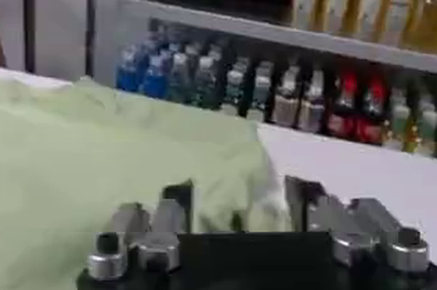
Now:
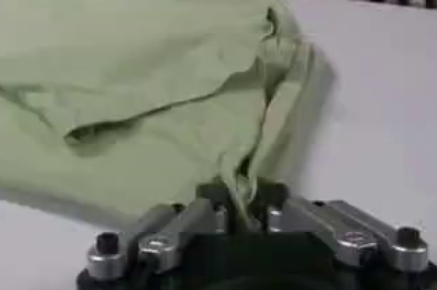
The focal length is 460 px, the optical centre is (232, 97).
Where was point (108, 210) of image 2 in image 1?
out of view
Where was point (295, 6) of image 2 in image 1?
[265, 142]
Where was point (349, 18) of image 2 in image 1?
[327, 164]
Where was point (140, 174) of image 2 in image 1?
out of view
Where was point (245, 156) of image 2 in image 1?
out of view
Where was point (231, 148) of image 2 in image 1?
out of view
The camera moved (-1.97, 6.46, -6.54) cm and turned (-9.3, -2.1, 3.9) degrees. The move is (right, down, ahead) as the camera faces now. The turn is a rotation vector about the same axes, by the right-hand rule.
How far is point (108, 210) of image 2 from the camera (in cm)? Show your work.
In image 1: out of view, so can't triangulate
Estimated depth ≈ 21.2 cm
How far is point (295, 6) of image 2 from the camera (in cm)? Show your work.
In image 1: (265, 142)
Lens distortion: small
Corrected for the turn = (265, 142) rotated by (9.3, 2.1, -3.9) degrees = (282, 64)
Shift in y = 64 − 6 = 58 px
Pixels from centre = 64 − 97 = -33 px
Depth = (focal length × move down − pixels from centre × move ahead) / shift = (460 × 6.46 − (-33) × (-6.54)) / 58 = (2971.6 − 215.82) / 58 = 2755.78 / 58 = 47.5 cm
